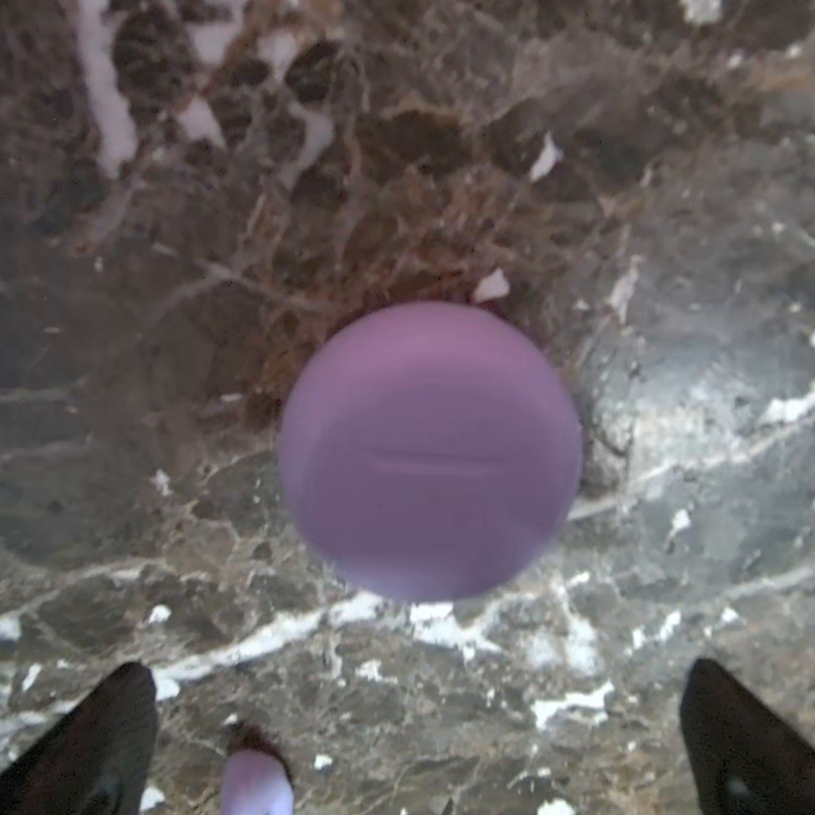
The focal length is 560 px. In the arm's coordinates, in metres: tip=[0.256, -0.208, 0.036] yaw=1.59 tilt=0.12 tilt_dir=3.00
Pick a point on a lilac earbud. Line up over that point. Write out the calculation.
Lilac earbud: pixel (257, 796)
Going straight down, the gripper lands at: (412, 586)
Gap right in the picture ≈ -0.035 m
Gap up in the picture ≈ -0.047 m
Picture right, in the arm's axes = (cos(yaw), sin(yaw)) = (cos(1.59), sin(1.59)) = (-0.019, 1.000)
Picture up, in the arm's axes = (-sin(yaw), cos(yaw)) = (-1.000, -0.019)
Move = gap right × picture right + gap up × picture up = -0.035 × (-0.019, 1.000) + (-0.047) × (-1.000, -0.019) = (0.048, -0.034) m
New position = tip + move = (0.256, -0.208) + (0.048, -0.034) = (0.304, -0.242) m
Length of the move = √(0.048² + (-0.034)²) = 0.059 m
Lined up to begin with (within 0.02 m)? 0.059 ≥ 0.02, so no
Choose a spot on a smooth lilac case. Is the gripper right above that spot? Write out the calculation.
Smooth lilac case: pixel (430, 447)
Going straight down, the gripper lands at: (412, 586)
Gap right in the picture ≈ 0.003 m
Gap up in the picture ≈ 0.041 m
Picture right, in the arm's axes = (cos(yaw), sin(yaw)) = (cos(1.59), sin(1.59)) = (-0.019, 1.000)
Picture up, in the arm's axes = (-sin(yaw), cos(yaw)) = (-1.000, -0.019)
Move = gap right × picture right + gap up × picture up = 0.003 × (-0.019, 1.000) + 0.041 × (-1.000, -0.019) = (-0.041, 0.002) m
New position = tip + move = (0.256, -0.208) + (-0.041, 0.002) = (0.215, -0.206) m
Length of the move = √((-0.041)² + 0.002²) = 0.041 m
Lined up (within 0.02 m)? 0.041 ≥ 0.02, so no
